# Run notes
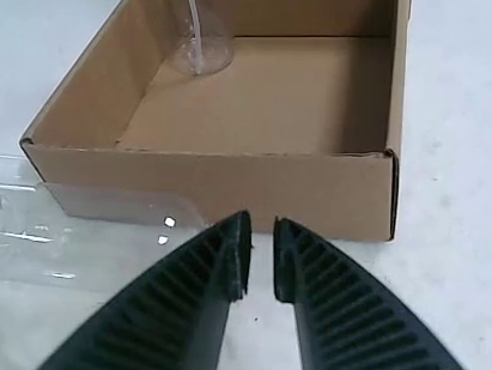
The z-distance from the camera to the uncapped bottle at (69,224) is 268mm.
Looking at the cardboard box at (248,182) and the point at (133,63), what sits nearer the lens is the cardboard box at (248,182).
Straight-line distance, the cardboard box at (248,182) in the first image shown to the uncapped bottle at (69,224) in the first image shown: 95mm.
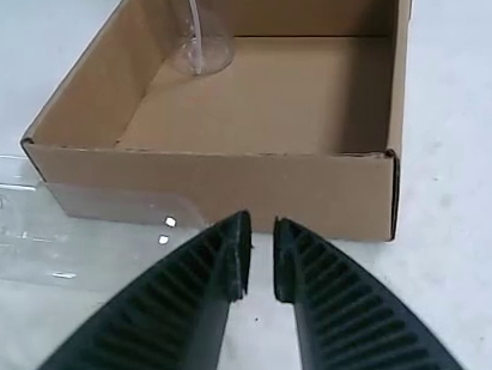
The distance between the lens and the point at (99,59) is 308mm.
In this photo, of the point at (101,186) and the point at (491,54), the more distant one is the point at (491,54).
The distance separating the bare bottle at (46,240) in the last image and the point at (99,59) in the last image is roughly 107mm.
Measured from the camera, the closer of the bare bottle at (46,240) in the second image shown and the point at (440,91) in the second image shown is the bare bottle at (46,240) in the second image shown.
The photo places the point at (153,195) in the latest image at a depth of 255mm.
